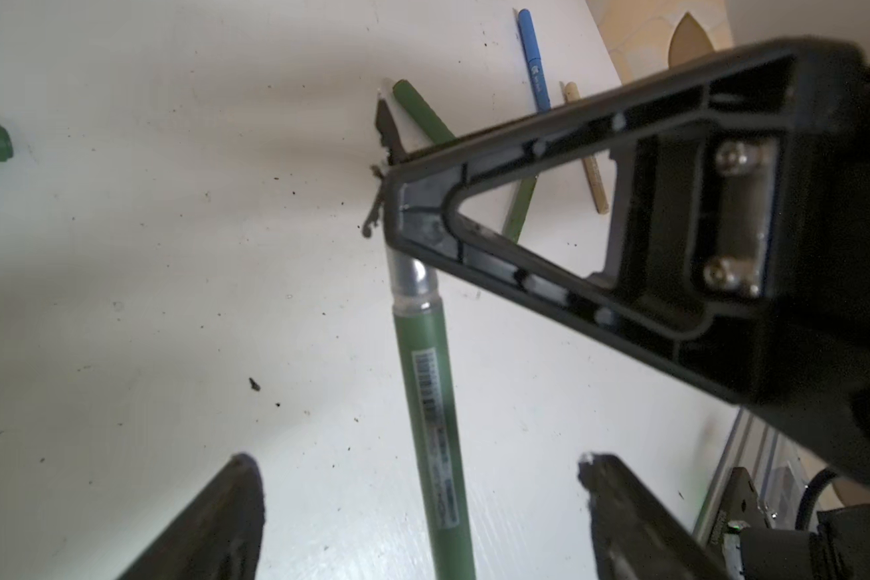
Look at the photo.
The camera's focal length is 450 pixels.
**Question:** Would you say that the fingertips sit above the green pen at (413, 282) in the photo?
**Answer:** No.

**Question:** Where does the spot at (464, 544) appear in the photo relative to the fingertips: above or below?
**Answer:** The spot at (464, 544) appears below the fingertips in the photo.

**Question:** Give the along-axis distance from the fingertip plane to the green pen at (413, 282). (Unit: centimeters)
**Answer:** 2.0 centimetres or so.

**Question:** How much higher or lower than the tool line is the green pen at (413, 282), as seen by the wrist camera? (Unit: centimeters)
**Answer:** Estimate: 3.4 centimetres up.

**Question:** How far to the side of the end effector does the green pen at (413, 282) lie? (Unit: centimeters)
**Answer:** Looks like 0.2 centimetres left.

